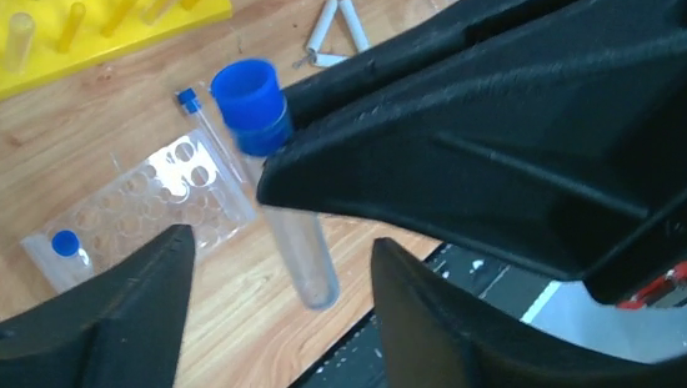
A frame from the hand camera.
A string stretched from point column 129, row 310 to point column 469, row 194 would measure 8 cm.
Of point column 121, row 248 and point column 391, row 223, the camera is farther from point column 121, row 248.
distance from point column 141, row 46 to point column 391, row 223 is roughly 31 cm
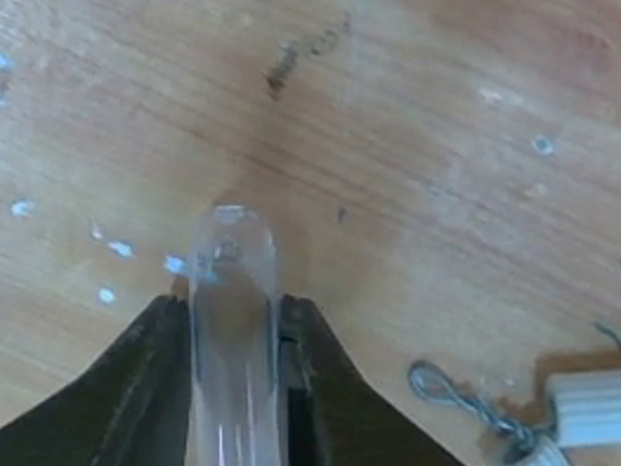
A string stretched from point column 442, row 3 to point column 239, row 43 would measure 3 cm.
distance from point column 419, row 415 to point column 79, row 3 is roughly 8 cm
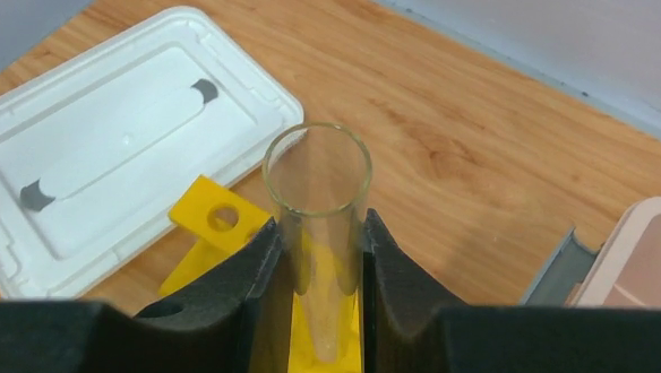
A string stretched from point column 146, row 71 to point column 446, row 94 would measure 32 cm.
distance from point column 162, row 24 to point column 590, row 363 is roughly 57 cm
